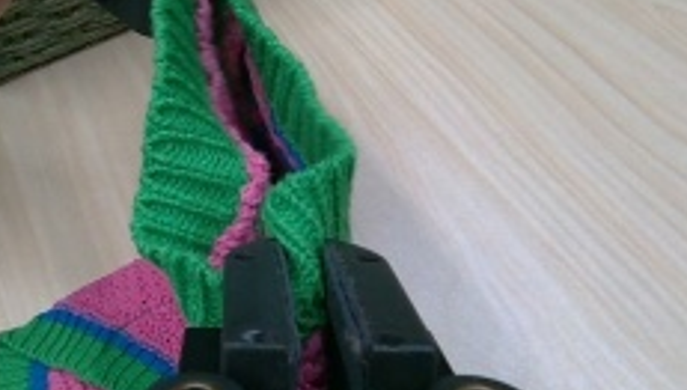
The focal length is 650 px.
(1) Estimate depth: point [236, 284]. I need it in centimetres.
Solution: 8.9 cm
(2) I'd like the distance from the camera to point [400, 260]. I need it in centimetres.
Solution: 26.2 cm
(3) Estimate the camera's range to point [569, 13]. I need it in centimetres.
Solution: 34.8 cm
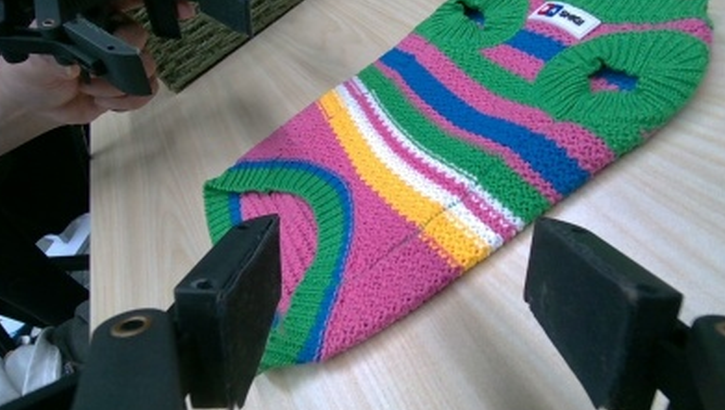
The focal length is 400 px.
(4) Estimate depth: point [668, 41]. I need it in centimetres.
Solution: 17.3 cm
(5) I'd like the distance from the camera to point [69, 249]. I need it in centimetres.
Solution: 158.4 cm
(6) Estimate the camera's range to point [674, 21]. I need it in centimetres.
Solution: 18.0 cm
